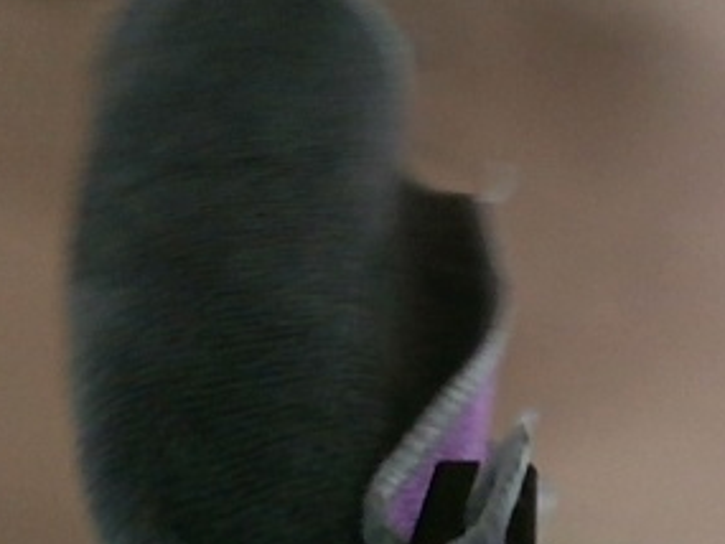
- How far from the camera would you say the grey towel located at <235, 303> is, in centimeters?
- ~17.2 cm
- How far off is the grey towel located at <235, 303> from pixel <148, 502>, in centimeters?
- ~3.4 cm
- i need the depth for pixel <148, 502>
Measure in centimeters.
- ~15.4 cm
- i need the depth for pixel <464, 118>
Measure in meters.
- ~0.433 m
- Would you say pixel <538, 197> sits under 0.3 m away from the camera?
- No
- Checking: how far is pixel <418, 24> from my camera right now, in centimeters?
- ~39.4 cm
